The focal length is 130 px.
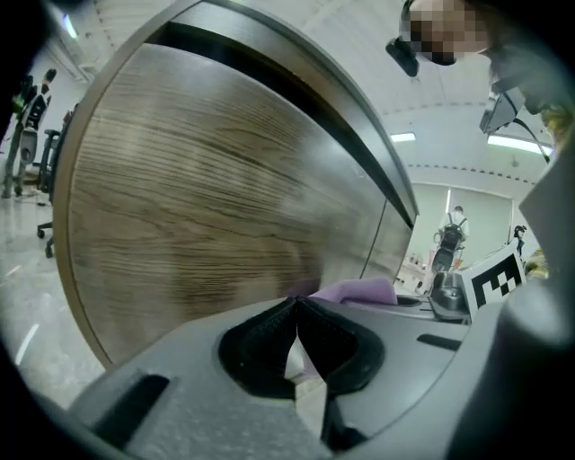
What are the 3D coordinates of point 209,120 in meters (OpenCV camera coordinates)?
(-0.050, -0.066, 0.061)

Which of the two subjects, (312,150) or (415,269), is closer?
(312,150)

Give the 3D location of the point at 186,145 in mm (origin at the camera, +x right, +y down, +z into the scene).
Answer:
(-61, -49, 59)

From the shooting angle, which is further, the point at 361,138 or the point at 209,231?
the point at 361,138

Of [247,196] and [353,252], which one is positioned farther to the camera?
[353,252]

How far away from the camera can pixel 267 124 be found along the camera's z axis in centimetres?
8.1

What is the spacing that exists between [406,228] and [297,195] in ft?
1.487

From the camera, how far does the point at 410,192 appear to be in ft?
1.000

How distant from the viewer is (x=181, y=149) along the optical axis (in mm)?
58

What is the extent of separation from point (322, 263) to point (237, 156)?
0.447 feet

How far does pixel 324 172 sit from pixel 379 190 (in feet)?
0.463

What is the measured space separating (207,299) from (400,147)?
12.681 ft

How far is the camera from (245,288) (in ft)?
0.345

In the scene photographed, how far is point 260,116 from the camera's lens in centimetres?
7.7

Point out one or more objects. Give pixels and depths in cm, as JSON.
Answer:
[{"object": "cloth", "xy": [359, 290], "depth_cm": 13.5}]

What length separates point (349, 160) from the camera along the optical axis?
0.139 metres

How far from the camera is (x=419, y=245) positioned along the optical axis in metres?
2.587

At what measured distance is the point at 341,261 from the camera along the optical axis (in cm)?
18.0
